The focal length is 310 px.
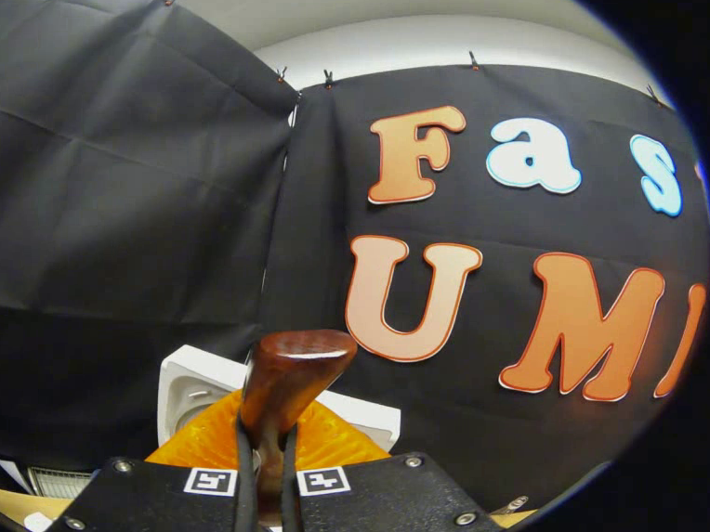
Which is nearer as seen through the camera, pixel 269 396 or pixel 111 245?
pixel 269 396

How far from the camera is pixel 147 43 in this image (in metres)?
0.43

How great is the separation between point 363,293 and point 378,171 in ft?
1.15

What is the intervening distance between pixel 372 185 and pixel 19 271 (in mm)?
882

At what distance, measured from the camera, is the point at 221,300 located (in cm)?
75.7

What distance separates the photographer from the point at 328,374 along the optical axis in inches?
3.19

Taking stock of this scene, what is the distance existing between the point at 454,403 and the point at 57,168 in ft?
3.42

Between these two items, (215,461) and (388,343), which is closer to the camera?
(215,461)

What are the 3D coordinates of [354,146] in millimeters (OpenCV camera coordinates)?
(17, -376, 778)

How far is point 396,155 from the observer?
714 millimetres

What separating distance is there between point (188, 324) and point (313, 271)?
40.2cm

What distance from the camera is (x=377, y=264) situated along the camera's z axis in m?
0.68

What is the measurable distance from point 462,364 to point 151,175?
86.5cm

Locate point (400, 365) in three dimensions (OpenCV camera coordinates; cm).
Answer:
(11.1, 24.3, 62.2)

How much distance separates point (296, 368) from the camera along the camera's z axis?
0.247ft

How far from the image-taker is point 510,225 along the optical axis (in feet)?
1.90

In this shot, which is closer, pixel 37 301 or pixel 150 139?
pixel 37 301

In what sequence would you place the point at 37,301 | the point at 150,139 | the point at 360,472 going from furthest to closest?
the point at 150,139, the point at 37,301, the point at 360,472

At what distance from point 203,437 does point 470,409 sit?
1.983 ft

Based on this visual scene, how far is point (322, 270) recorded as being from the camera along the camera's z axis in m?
0.71

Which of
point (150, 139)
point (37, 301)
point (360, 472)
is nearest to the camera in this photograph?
point (360, 472)

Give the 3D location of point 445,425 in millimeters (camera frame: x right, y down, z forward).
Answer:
(228, 383, 544)

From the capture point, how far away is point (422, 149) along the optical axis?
2.265 feet
